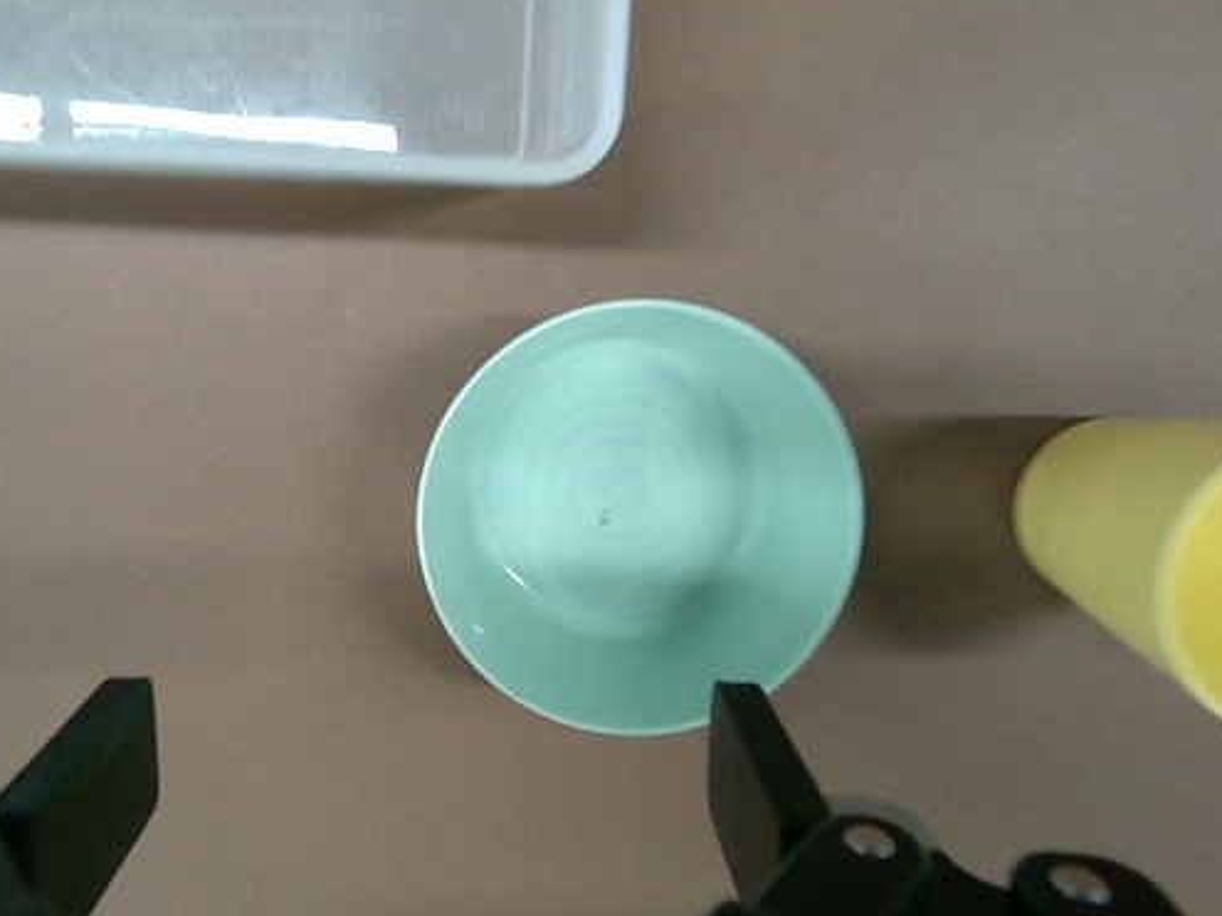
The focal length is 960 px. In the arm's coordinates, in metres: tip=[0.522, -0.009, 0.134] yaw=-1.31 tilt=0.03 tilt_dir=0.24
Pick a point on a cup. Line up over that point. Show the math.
Cup: at (1144, 514)
Where the gripper would land: (456, 573)
Gap right in the picture ≈ 0.171 m
Gap up in the picture ≈ 0.022 m
Picture right, in the arm's axes = (cos(yaw), sin(yaw)) = (cos(-1.31), sin(-1.31)) = (0.258, -0.966)
Picture up, in the arm's axes = (-sin(yaw), cos(yaw)) = (0.966, 0.258)
Move = gap right × picture right + gap up × picture up = 0.171 × (0.258, -0.966) + 0.022 × (0.966, 0.258) = (0.065, -0.160) m
Goal = tip + move = (0.522, -0.009) + (0.065, -0.160) = (0.587, -0.169) m
Distance to move = √(0.065² + (-0.160)²) = 0.173 m
Already lined up (within 0.02 m)? 0.173 ≥ 0.02, so no
